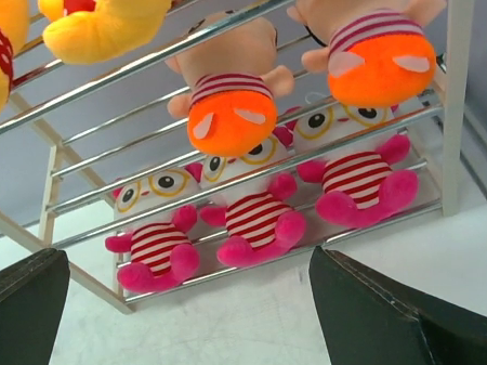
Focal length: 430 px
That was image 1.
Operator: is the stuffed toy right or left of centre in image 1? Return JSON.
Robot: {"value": "left"}
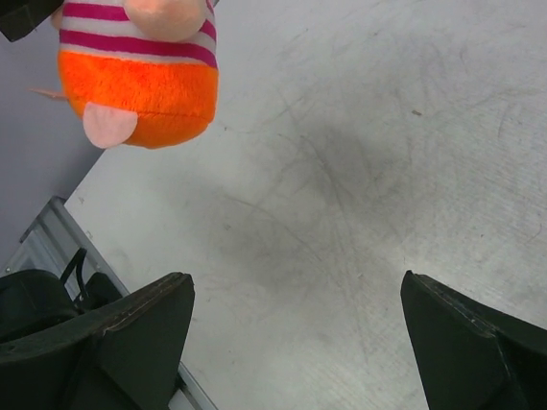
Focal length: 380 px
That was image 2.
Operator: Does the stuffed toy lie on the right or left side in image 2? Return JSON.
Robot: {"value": "left"}
